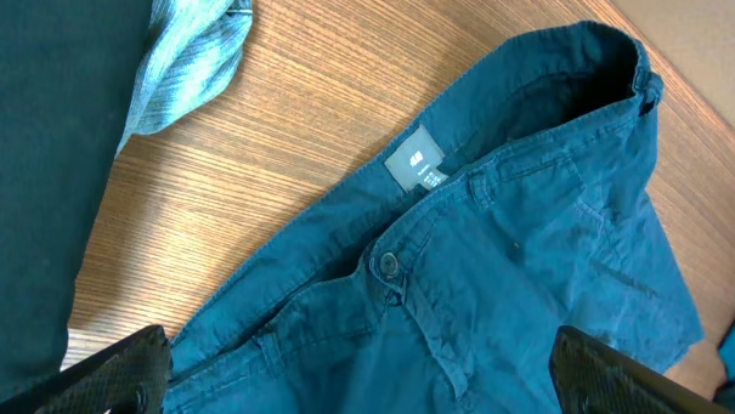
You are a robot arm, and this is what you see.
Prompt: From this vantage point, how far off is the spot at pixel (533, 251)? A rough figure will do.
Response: The depth is 0.28 meters.

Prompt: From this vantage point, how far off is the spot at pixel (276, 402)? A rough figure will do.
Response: The depth is 0.24 meters.

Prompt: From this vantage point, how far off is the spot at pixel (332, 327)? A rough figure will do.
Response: The depth is 0.25 meters.

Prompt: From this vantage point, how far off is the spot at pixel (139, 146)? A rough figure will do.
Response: The depth is 0.21 meters.

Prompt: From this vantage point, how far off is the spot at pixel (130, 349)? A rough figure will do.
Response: The depth is 0.08 meters.

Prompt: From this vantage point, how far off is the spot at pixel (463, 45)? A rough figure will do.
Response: The depth is 0.29 meters.

